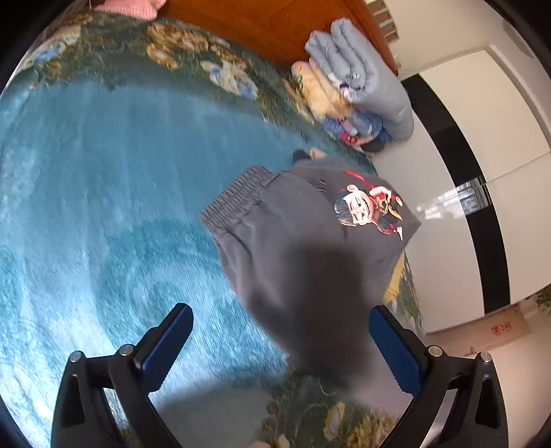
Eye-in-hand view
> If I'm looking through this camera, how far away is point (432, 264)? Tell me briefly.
135.2 centimeters or so.
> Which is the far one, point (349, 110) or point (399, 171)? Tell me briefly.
Point (399, 171) sits farther back.
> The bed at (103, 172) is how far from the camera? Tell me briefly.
Looks like 17.3 centimeters.
